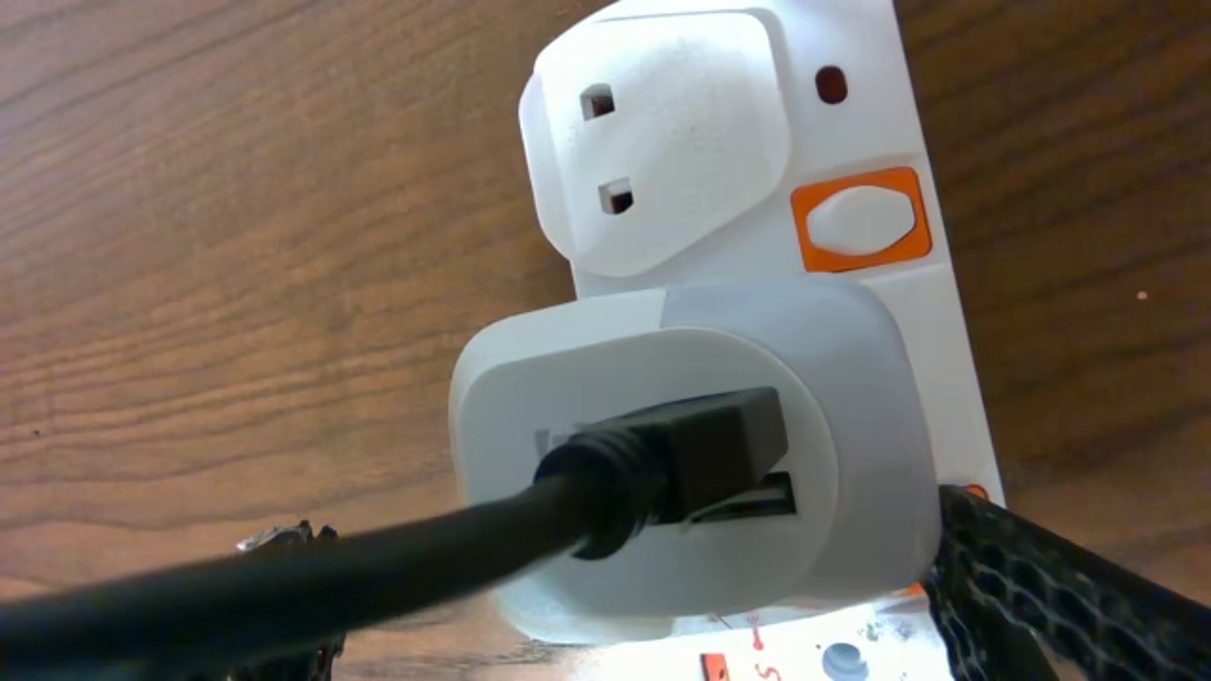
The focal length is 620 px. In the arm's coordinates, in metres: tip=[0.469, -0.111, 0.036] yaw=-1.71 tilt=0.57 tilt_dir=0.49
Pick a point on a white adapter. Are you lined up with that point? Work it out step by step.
White adapter: pixel (566, 379)
Where the gripper would land: (598, 563)
Gap right in the image ≈ 0.000 m
Gap up in the image ≈ 0.028 m
Image right, in the arm's axes = (cos(yaw), sin(yaw)) = (cos(-1.71), sin(-1.71)) = (-0.139, -0.990)
Image up, in the arm's axes = (-sin(yaw), cos(yaw)) = (0.990, -0.139)
Move = gap right × image right + gap up × image up = 0.000 × (-0.139, -0.990) + 0.028 × (0.990, -0.139) = (0.028, -0.004) m
New position = tip + move = (0.469, -0.111) + (0.028, -0.004) = (0.497, -0.115) m
Length of the move = √(0.028² + (-0.004)²) = 0.028 m
Lined up (within 0.02 m)? 0.028 ≥ 0.02, so no
